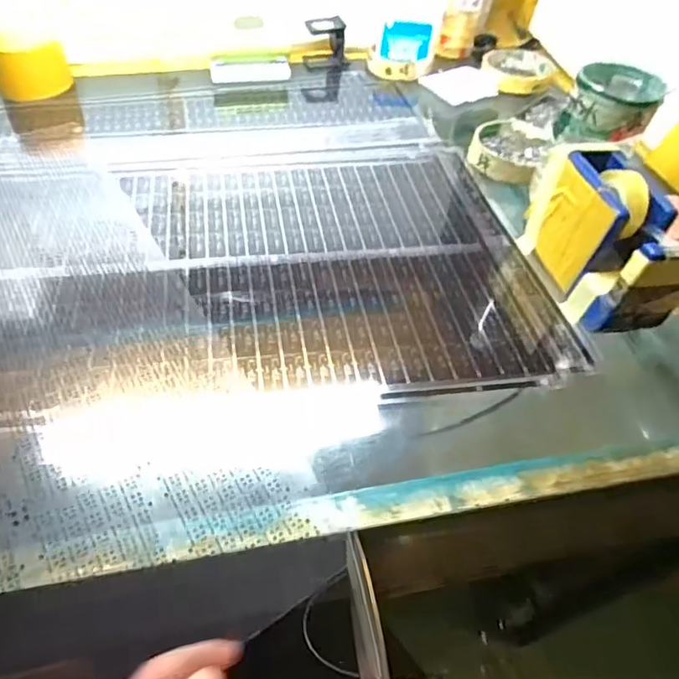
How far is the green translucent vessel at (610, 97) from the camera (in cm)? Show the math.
Edge pixels: (554, 133), (666, 84)
Real size ≈ 9.9 cm
Size in the image = √((666 − 554)² + (133 − 84)²) = 122 px
Focal length ≈ 520 px
Distance = focal length × real size / size in the image = 520 × 9.9 / 122 = 42.2 cm
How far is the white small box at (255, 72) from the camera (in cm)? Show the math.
Edge pixels: (209, 71), (291, 69)
Real size ≈ 10.3 cm
Size in the image = √((291 − 209)² + (71 − 69)²) = 82 px
Distance = focal length × real size / size in the image = 520 × 10.3 / 82 = 65.3 cm
